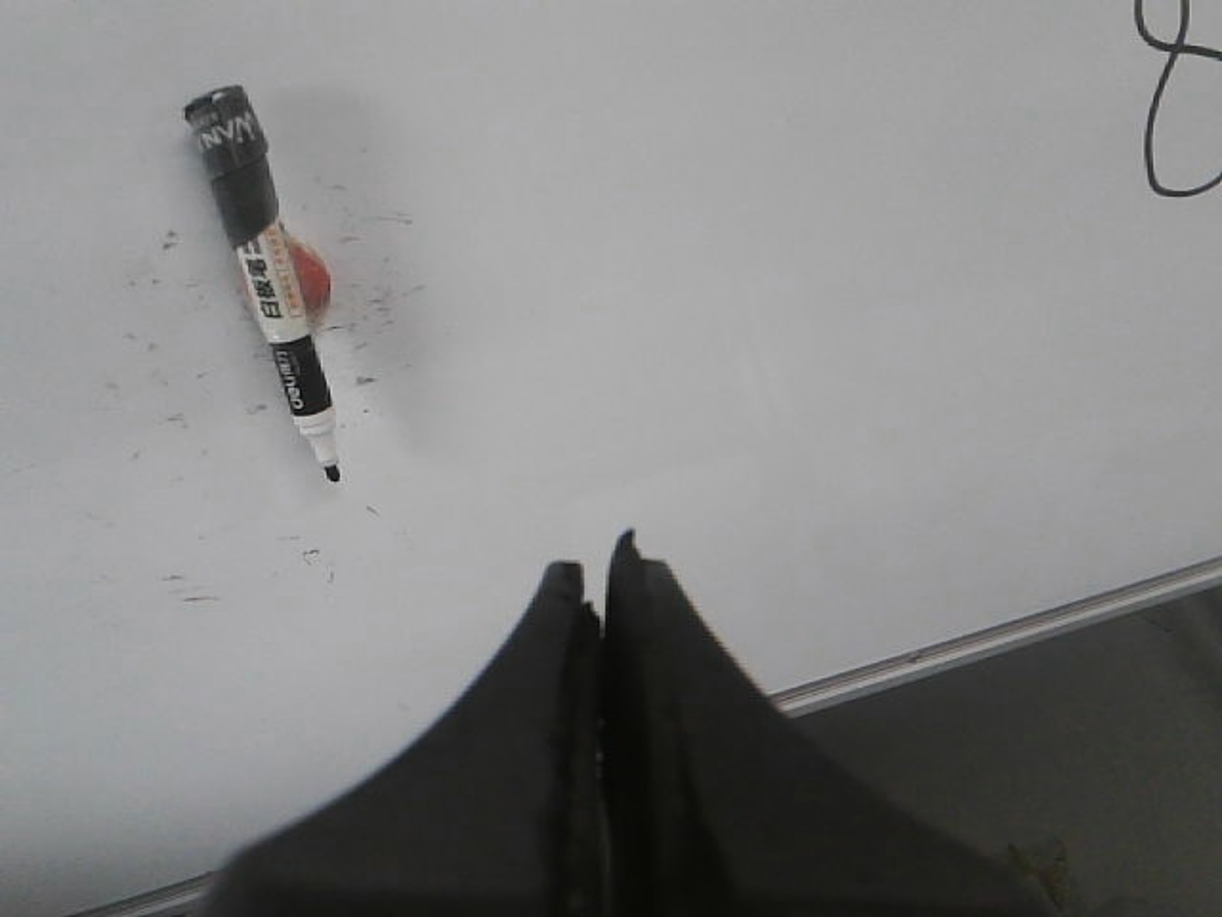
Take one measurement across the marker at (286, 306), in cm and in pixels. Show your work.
True size ≈ 12.7 cm
Endpoints: (213, 92), (337, 454)
Size in the image = √((337 − 213)² + (454 − 92)²) = 383 px
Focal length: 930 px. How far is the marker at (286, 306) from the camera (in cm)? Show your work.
Distance = focal length × true size / size in the image = 930 × 12.7 / 383 = 30.8 cm
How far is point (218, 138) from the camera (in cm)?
28.6
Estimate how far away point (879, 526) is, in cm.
44.0
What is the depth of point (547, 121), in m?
0.333
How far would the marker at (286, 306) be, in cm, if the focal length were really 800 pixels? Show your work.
Distance = focal length × true size / size in the image = 800 × 12.7 / 383 = 26.5 cm
